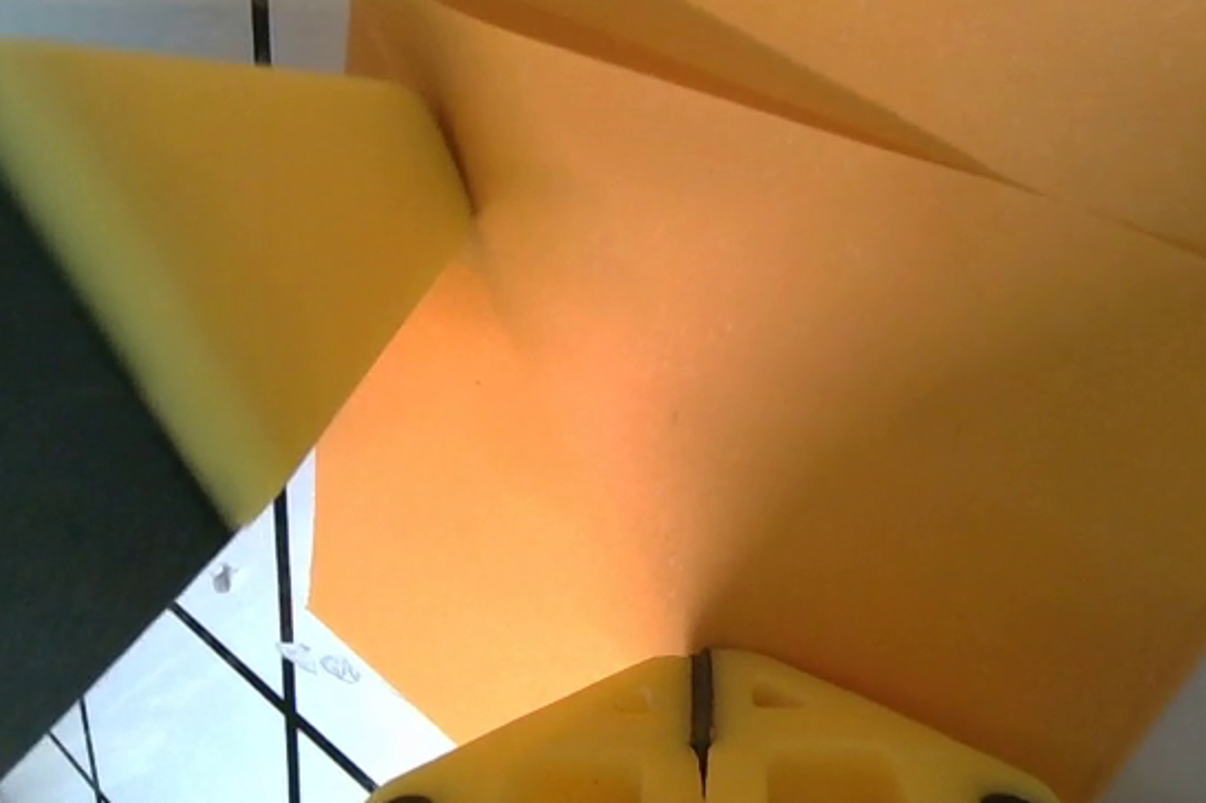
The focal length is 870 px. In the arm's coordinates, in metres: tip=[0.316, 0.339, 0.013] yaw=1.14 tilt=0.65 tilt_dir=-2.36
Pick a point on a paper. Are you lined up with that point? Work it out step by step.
Paper: at (863, 398)
Going straight down, the gripper lands at: (719, 690)
Error right in the picture ≈ 0.016 m
Error up in the picture ≈ 0.036 m
Picture right, in the arm's axes = (cos(yaw), sin(yaw)) = (cos(1.14), sin(1.14)) = (0.418, 0.909)
Picture up, in the arm's axes = (-sin(yaw), cos(yaw)) = (-0.909, 0.418)
Move = error right × picture right + error up × picture up = 0.016 × (0.418, 0.909) + 0.036 × (-0.909, 0.418) = (-0.026, 0.030) m
New position = tip + move = (0.316, 0.339) + (-0.026, 0.030) = (0.290, 0.369) m
Distance to move = √((-0.026)² + 0.030²) = 0.040 m
Lined up (within 0.02 m)? 0.040 ≥ 0.02, so no
